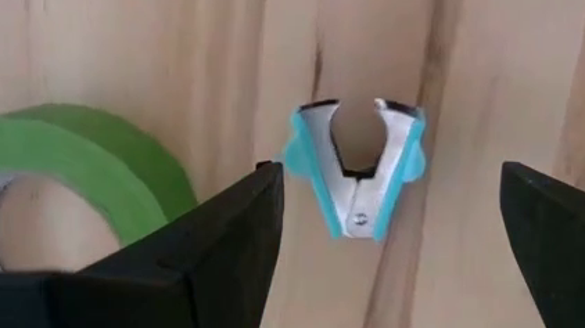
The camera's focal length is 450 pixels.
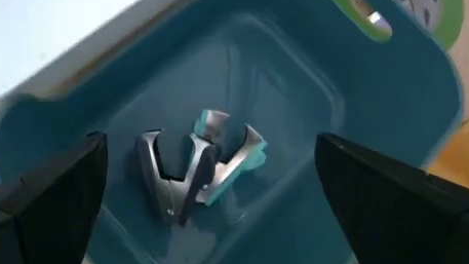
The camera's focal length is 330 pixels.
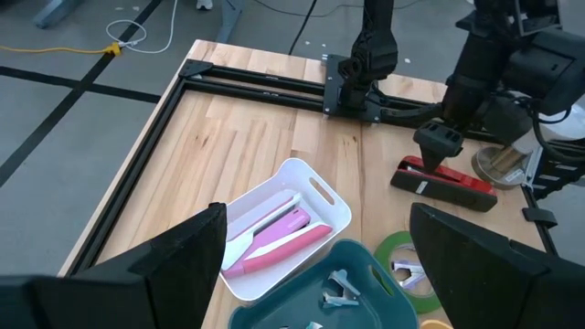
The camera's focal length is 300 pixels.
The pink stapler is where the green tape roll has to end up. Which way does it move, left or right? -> left
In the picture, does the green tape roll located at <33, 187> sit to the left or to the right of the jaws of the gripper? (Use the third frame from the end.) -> left
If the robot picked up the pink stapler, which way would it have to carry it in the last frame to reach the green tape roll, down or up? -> down
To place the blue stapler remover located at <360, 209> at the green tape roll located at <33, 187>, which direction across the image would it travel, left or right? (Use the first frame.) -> left
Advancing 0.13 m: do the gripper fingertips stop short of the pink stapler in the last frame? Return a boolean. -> true
